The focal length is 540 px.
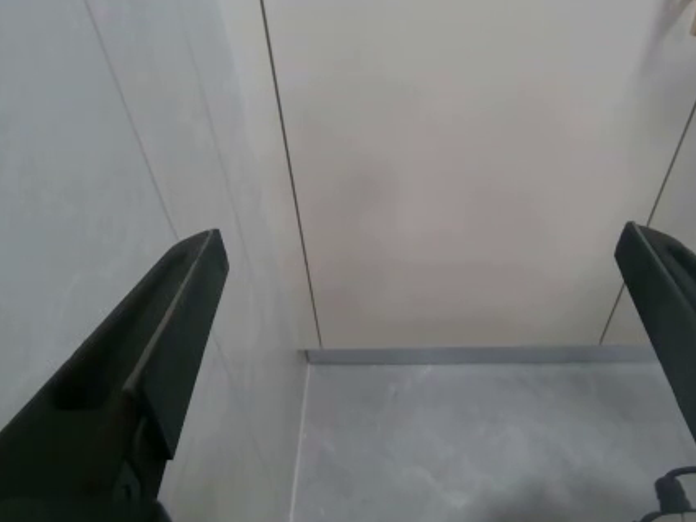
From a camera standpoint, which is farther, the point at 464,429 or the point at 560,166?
the point at 464,429

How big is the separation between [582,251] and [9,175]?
605mm

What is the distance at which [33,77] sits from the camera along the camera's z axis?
0.23 metres

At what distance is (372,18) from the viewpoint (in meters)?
0.46

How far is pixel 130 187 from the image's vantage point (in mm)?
304

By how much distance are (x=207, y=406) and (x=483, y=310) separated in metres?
0.43

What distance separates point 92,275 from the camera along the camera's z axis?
10.51 inches

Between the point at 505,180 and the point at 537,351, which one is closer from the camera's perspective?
the point at 505,180

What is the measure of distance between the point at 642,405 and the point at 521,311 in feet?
0.89

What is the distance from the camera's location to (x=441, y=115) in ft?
1.71

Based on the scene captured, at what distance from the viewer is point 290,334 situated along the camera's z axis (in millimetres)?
723

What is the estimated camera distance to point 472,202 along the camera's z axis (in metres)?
0.60

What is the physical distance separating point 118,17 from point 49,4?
2.43 inches

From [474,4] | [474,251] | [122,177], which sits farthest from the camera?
[474,251]

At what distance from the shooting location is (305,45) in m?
0.48

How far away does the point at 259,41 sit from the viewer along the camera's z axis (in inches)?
18.87

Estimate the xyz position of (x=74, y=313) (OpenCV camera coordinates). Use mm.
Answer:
(-125, 24, 252)

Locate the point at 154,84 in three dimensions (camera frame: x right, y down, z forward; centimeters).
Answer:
(-11.8, -10.8, 33.5)

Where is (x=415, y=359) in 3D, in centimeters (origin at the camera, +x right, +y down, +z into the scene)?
(10.9, 16.0, 86.0)

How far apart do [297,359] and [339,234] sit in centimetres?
22.8

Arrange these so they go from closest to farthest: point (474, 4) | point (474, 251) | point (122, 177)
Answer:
point (122, 177) < point (474, 4) < point (474, 251)

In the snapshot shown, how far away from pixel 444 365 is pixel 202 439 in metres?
0.53

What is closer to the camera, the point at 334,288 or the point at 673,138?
the point at 673,138
